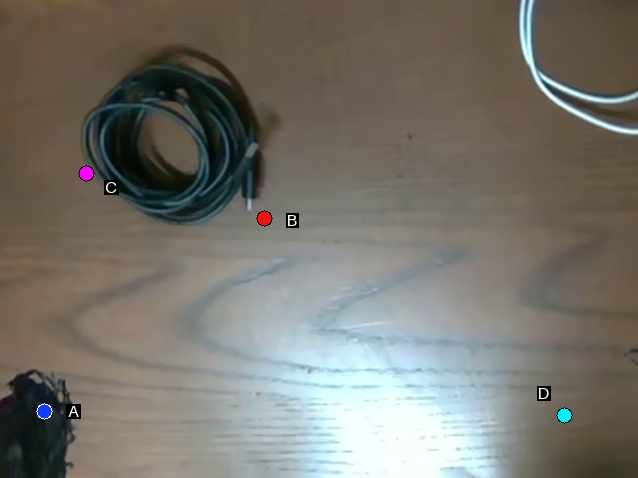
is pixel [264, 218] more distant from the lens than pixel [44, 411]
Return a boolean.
true
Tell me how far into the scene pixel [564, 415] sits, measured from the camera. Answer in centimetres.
38.1
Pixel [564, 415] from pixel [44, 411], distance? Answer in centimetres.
36.4
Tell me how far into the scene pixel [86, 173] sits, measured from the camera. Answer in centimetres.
41.9
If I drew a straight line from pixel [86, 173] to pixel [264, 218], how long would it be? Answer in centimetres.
13.2
